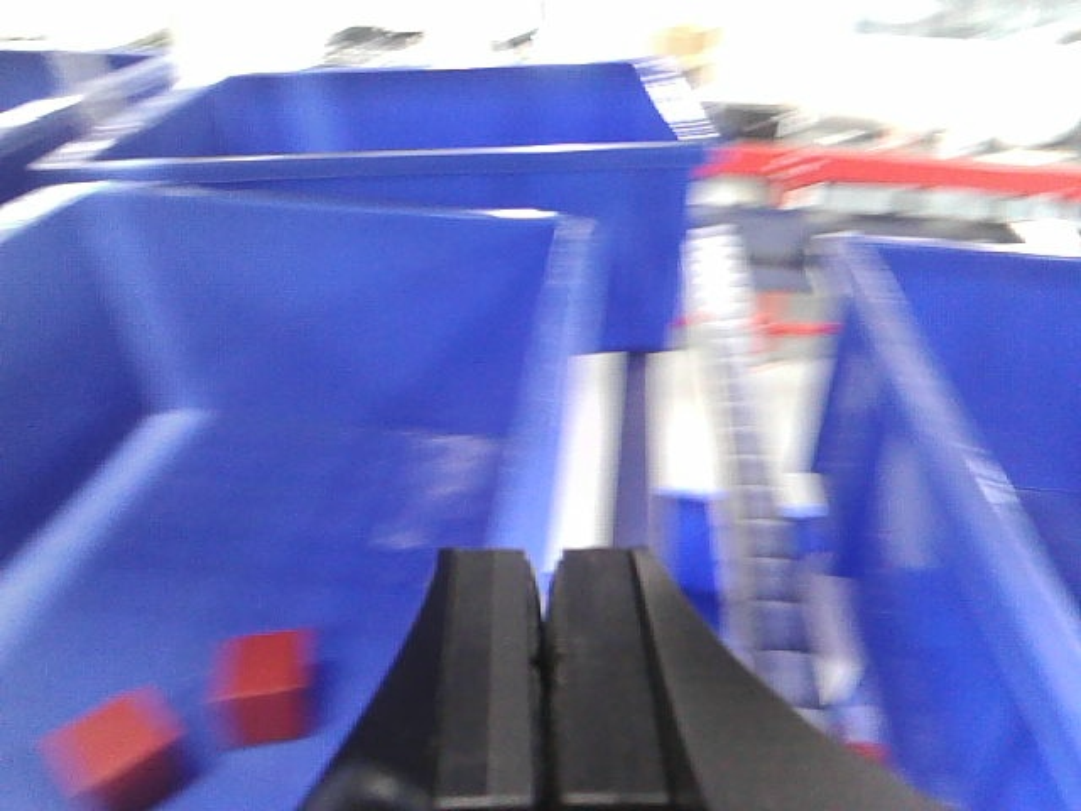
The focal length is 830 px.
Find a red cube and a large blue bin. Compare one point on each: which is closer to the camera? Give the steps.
Red cube: pixel (264, 671), depth ≈ 37.9 cm
Large blue bin: pixel (948, 457), depth ≈ 34.0 cm
Comparison: 34.0 < 37.9
Closer to the camera: large blue bin
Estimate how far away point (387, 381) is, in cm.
58.0
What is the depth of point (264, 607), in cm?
45.4
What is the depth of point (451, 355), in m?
0.570
